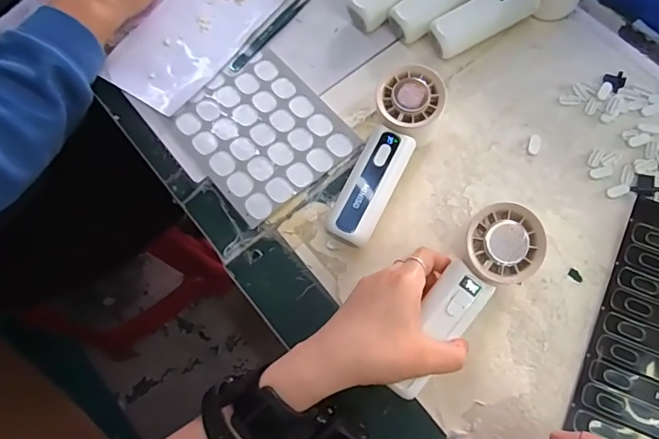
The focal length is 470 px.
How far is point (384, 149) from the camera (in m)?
0.367
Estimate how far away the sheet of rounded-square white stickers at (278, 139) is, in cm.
43.0
